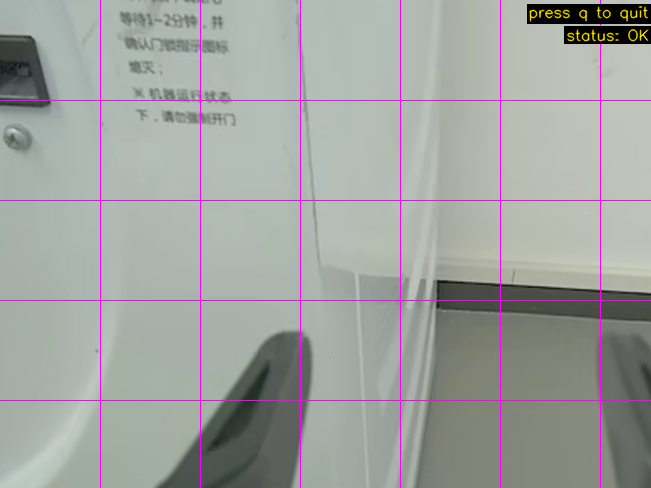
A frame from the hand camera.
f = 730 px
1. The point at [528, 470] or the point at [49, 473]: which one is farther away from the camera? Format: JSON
{"estimate": "point at [528, 470]"}
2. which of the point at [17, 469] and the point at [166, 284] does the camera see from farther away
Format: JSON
{"estimate": "point at [17, 469]"}
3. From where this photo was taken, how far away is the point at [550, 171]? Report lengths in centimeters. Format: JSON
{"estimate_cm": 81.7}
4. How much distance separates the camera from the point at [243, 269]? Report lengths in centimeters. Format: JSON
{"estimate_cm": 24.6}
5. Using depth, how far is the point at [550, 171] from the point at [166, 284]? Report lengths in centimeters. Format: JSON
{"estimate_cm": 64.8}
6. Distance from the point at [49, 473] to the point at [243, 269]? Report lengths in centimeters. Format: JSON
{"estimate_cm": 14.8}
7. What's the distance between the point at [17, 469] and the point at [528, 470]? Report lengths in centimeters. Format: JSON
{"estimate_cm": 49.8}
